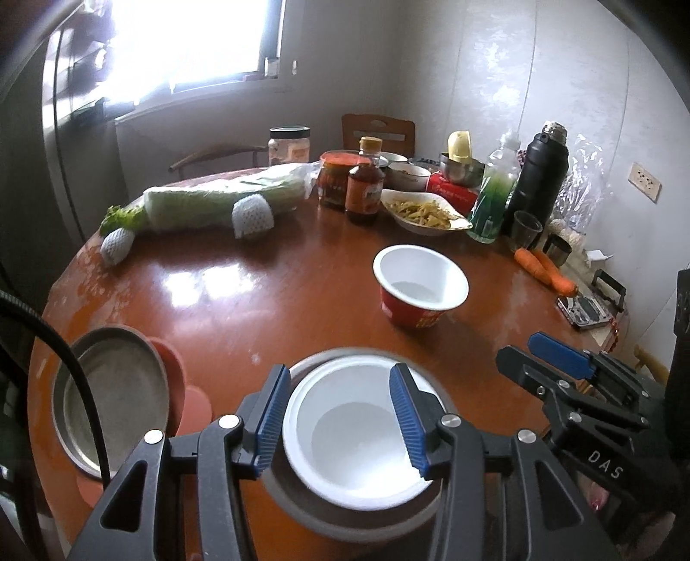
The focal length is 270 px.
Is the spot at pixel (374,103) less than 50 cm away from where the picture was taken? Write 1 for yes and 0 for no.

0

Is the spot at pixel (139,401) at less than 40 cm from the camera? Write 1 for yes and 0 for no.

1

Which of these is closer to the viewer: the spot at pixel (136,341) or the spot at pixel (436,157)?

the spot at pixel (136,341)

